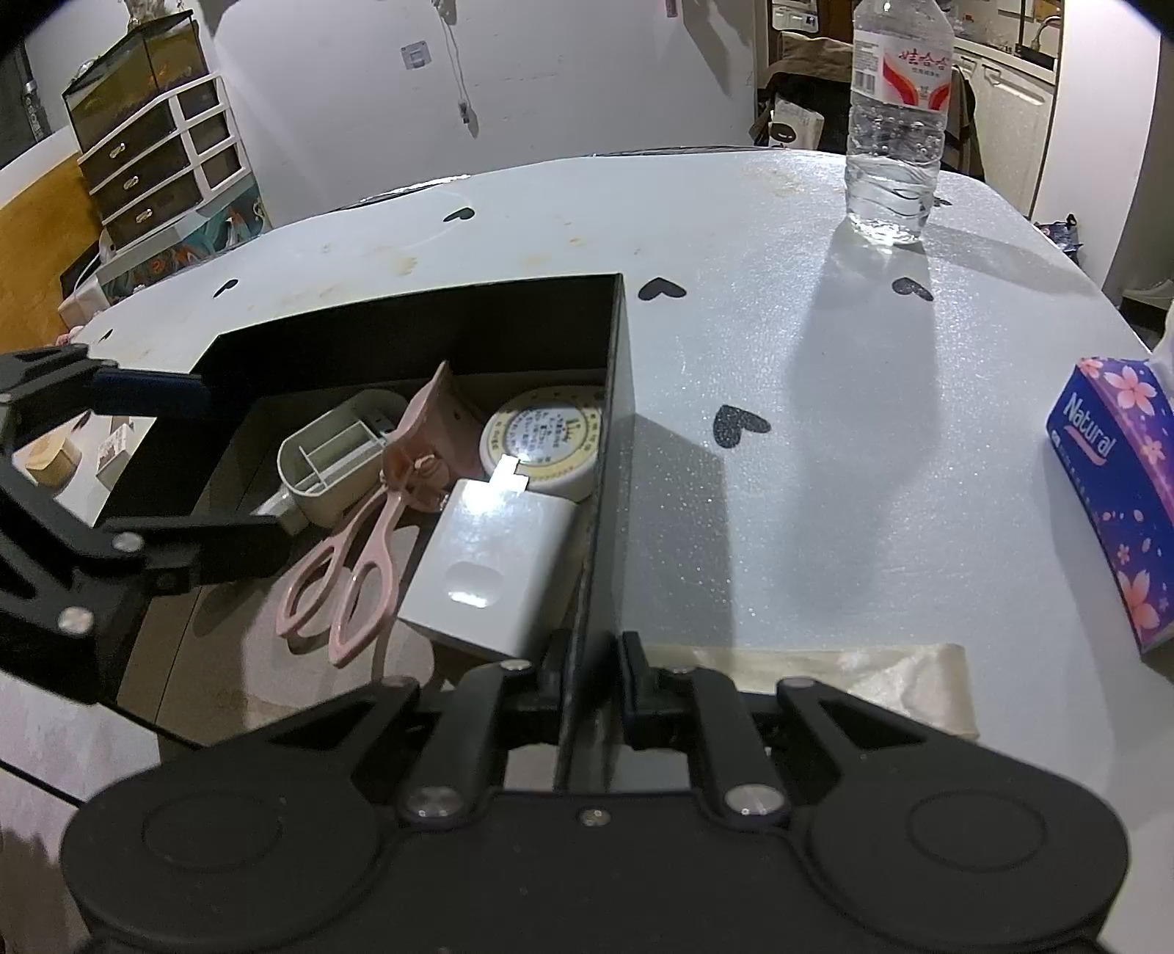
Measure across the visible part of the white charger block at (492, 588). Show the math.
True size ≈ 5.2 cm
Edges: (464, 650), (536, 493)
Size in the image = √((536 - 464)² + (650 - 493)²) = 173 px
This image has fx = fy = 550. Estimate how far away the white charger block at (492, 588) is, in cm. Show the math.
Depth = focal length · true size / size in the image = 550 · 5.2 / 173 = 16.5 cm
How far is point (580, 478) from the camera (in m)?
0.193
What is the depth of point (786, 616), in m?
0.170
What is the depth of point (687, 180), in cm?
39.1
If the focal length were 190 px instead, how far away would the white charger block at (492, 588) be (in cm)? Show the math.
Depth = focal length · true size / size in the image = 190 · 5.2 / 173 = 5.7 cm
